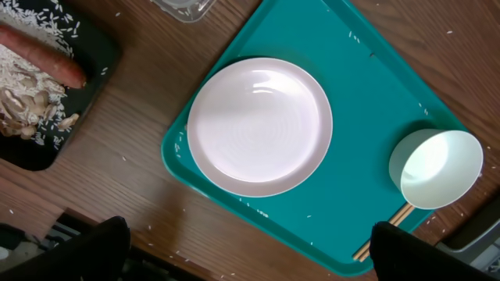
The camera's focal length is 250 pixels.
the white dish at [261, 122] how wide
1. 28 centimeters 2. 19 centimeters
2.

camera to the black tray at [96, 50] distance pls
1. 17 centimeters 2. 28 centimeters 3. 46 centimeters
2.

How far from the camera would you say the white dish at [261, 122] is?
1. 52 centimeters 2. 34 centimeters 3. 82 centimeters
2.

